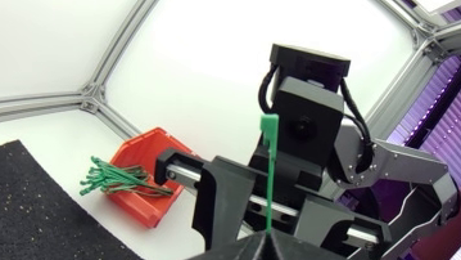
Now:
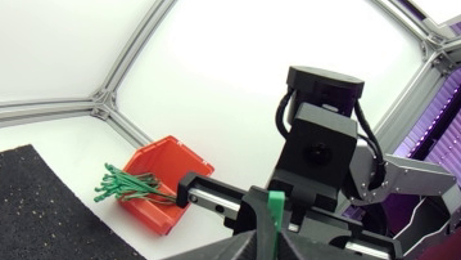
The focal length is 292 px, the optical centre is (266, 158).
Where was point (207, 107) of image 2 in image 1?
[195, 98]
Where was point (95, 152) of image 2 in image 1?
[84, 146]
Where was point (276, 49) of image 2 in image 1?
[262, 38]
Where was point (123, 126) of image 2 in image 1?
[113, 119]
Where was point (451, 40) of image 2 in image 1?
[442, 28]
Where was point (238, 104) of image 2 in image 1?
[226, 95]
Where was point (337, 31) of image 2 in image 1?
[326, 20]
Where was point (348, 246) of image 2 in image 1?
moved
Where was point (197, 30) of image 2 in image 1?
[184, 21]
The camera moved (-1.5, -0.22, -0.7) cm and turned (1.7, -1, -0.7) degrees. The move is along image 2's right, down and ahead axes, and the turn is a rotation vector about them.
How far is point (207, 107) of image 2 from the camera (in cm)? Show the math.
In image 1: (195, 98)
Lens distortion: small
Corrected for the turn = (195, 98) rotated by (-1.7, 1, 0.7) degrees = (201, 106)
Disparity in x = 201 - 207 = -6 px, too small to triangulate
Estimated depth ≈ 79.8 cm
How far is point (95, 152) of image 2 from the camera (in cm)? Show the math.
In image 1: (84, 146)
Lens distortion: too large to triangulate
Estimated depth ≈ 62.4 cm
